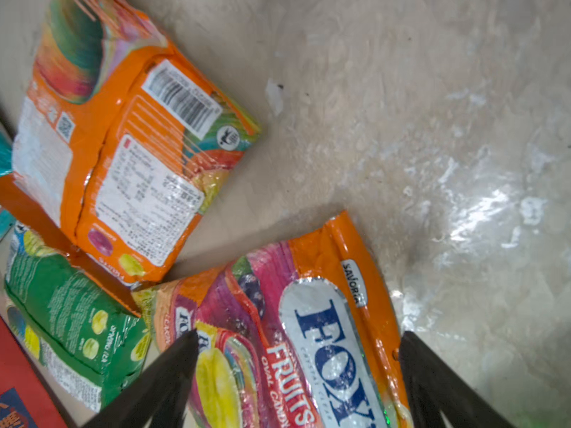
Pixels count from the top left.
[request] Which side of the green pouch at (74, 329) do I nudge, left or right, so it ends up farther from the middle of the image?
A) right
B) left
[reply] A
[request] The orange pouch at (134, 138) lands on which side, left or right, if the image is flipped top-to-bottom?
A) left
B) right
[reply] A
